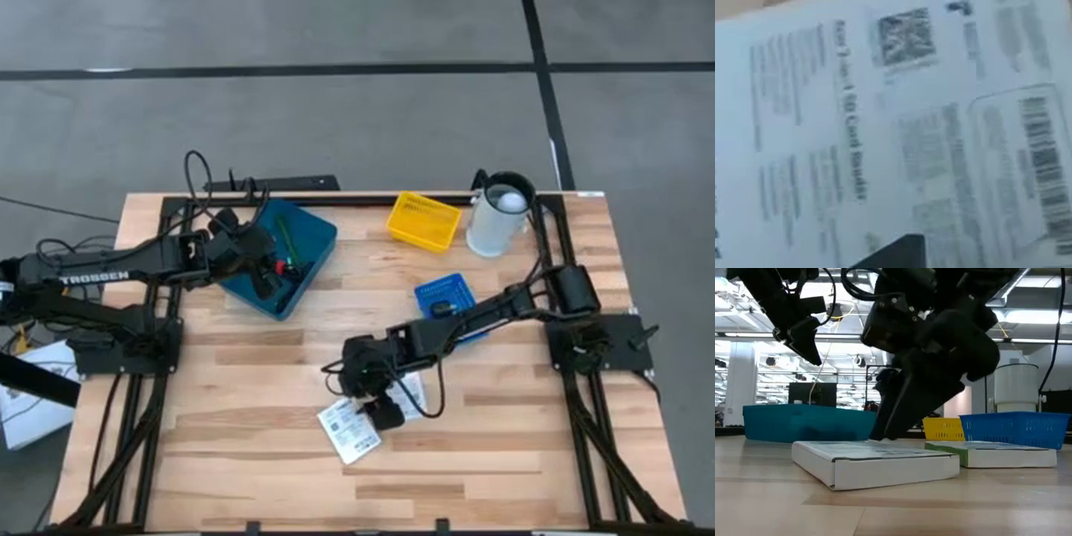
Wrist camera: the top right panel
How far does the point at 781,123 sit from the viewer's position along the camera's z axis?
135mm

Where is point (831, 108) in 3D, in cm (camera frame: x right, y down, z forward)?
(-1.4, -0.6, 13.2)

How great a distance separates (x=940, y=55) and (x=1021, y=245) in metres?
0.048

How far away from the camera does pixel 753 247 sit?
0.129 m

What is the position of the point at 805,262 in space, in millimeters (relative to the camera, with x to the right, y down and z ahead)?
(-19, 29, 124)

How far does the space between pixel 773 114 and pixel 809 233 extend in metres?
0.031

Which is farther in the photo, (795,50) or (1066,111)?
(795,50)

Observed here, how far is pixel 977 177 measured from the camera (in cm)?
11.6

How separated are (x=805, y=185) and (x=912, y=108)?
3.0 centimetres

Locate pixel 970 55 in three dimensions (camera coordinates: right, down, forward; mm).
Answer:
(18, -18, 124)

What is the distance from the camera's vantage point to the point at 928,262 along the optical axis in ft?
0.378

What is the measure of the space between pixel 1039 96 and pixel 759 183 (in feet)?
0.224

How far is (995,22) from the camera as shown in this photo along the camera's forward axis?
0.411 feet

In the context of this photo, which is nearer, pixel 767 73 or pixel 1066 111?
pixel 1066 111

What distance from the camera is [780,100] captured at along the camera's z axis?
5.41 inches

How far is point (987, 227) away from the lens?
113 millimetres

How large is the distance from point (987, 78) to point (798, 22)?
2.02 inches

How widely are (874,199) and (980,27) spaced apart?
4.7 centimetres

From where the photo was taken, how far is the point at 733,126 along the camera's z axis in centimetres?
13.9

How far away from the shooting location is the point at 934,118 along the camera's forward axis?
12.3 centimetres
